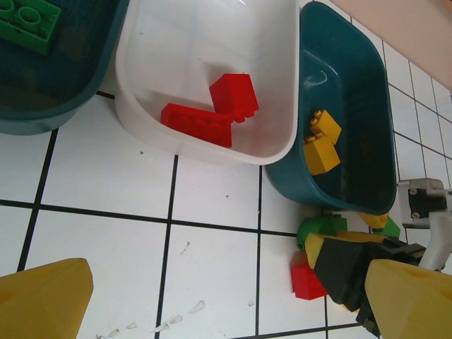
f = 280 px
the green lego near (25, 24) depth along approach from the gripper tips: 15.2 centimetres
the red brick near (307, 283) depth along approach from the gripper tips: 13.5 centimetres
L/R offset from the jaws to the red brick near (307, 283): right 8.3 centimetres
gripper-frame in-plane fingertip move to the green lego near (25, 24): left 14.3 centimetres, up 7.8 centimetres
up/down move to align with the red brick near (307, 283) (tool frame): down 15.7 centimetres
